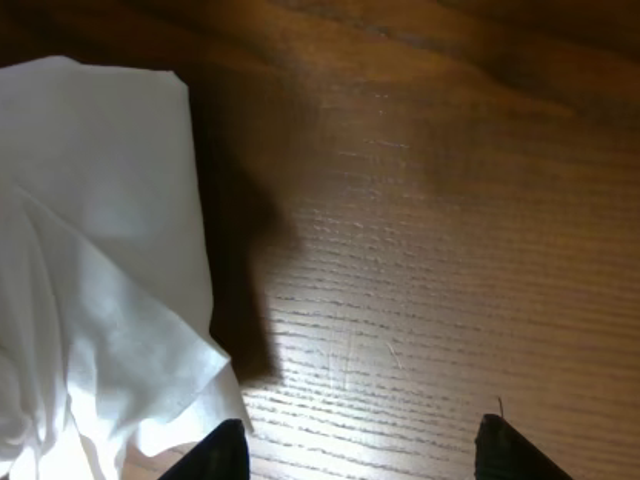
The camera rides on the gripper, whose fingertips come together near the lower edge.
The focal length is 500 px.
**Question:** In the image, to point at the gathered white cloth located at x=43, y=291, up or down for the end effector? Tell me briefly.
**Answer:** In the picture, up.

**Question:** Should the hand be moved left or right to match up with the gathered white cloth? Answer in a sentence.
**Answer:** That's left.

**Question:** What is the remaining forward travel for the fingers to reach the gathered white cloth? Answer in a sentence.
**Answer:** The gathered white cloth is 5.0 centimeters ahead.

